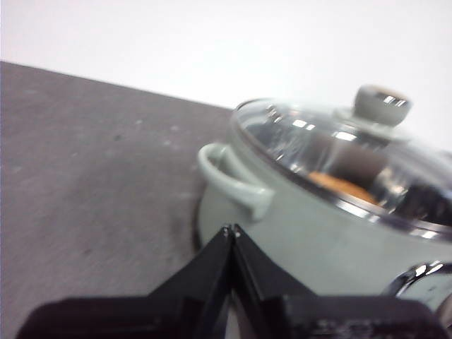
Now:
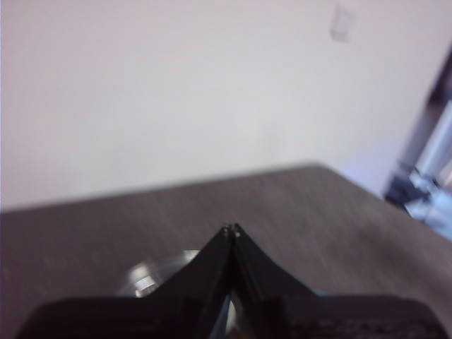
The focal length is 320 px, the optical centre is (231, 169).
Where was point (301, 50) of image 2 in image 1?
out of view
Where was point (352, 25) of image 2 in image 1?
out of view
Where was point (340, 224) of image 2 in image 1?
out of view
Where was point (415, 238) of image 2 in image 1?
out of view
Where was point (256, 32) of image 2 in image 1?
out of view
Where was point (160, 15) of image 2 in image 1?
out of view
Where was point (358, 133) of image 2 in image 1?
out of view
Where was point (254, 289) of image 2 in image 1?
on the gripper
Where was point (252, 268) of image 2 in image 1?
on the gripper
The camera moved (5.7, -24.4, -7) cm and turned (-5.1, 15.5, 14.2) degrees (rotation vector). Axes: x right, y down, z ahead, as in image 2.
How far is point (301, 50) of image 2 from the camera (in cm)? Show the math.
In image 1: out of view, so can't triangulate
Depth by eye ~ 92.8 cm
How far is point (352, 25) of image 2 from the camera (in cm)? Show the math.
In image 1: out of view, so can't triangulate
Depth by eye ~ 98.1 cm
